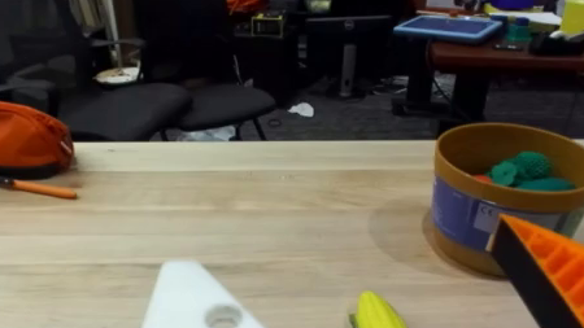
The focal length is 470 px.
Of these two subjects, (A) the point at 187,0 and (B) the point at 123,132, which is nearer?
(B) the point at 123,132

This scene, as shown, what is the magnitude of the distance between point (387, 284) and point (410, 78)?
9.647ft

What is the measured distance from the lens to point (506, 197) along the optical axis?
379 millimetres

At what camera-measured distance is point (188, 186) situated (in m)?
0.572

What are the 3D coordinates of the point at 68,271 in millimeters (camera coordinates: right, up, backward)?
(-210, -101, -434)

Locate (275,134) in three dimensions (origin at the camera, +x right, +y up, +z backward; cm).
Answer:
(-10.0, 17.9, -288.4)

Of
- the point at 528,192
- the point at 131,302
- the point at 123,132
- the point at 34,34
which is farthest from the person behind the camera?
the point at 34,34

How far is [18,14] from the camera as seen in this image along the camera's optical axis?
1.703 metres

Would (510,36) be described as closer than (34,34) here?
Yes

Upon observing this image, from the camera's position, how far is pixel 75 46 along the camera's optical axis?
1958mm

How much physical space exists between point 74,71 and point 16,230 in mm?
1639

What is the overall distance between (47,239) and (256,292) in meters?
0.235

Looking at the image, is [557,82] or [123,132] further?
[557,82]

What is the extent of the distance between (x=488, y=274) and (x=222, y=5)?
6.686 feet

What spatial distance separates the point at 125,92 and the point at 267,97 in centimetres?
60.6

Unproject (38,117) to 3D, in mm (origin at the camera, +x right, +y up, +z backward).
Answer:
(-307, 56, -569)

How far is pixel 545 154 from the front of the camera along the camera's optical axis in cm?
47.3

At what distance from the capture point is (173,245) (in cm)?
46.8

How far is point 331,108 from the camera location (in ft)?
10.669

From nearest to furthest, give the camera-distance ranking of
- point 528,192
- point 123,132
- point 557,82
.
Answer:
point 528,192, point 123,132, point 557,82

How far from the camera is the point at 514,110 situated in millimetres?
3140

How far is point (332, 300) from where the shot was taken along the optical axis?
0.402 metres

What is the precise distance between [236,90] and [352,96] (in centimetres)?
143.4
